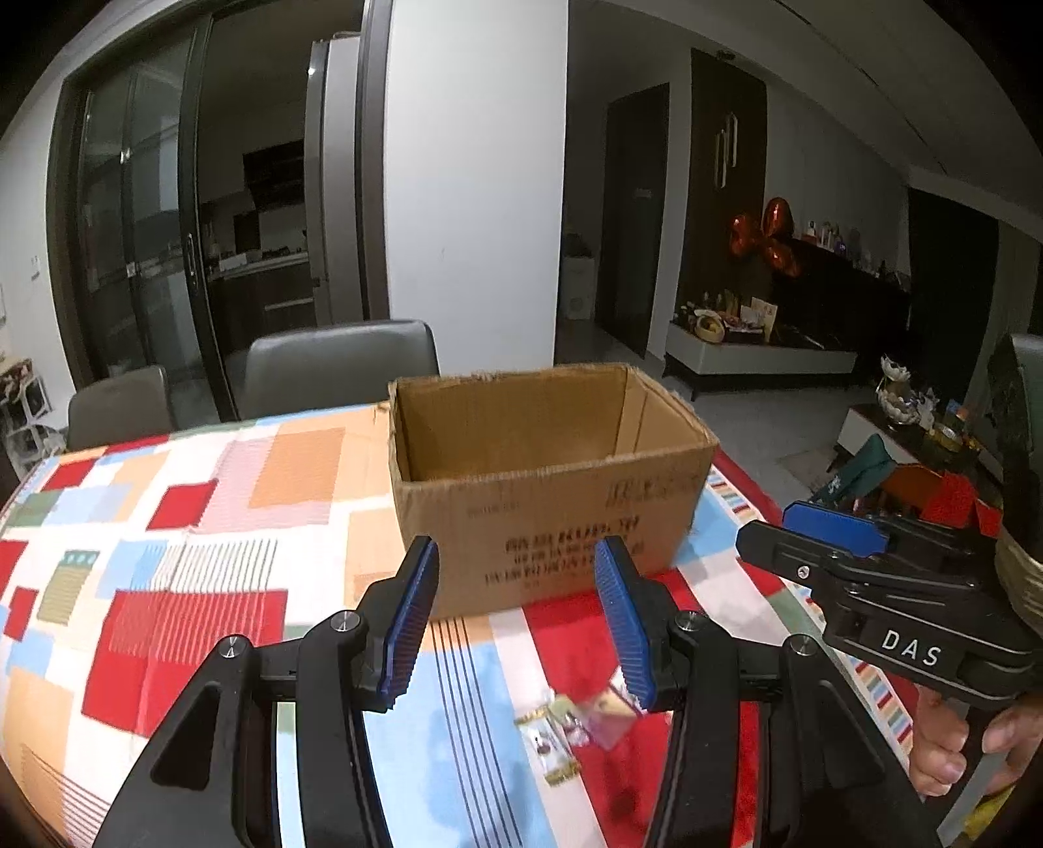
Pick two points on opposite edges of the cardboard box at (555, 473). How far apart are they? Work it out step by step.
Physical span ≈ 20.1 cm
Edges: (547, 370), (565, 594)
Apparent span = √((565 − 547)² + (594 − 370)²) = 225 px
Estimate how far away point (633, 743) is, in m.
0.218
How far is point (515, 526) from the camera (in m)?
0.258
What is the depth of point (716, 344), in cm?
208.2
